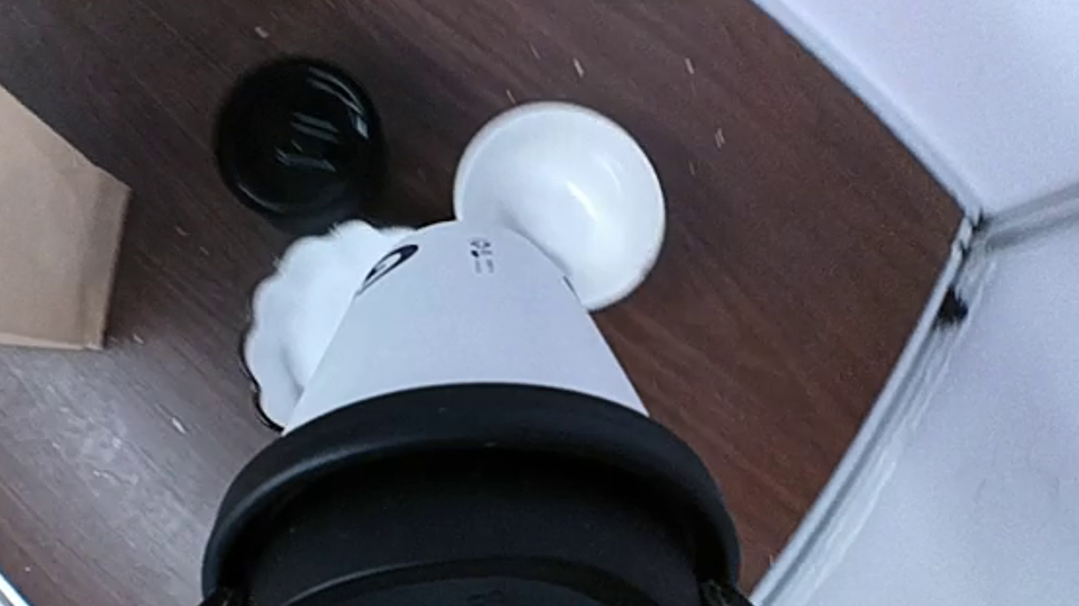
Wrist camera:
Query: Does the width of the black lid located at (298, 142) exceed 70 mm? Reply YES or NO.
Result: YES.
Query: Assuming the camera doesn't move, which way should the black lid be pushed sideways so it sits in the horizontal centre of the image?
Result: Right.
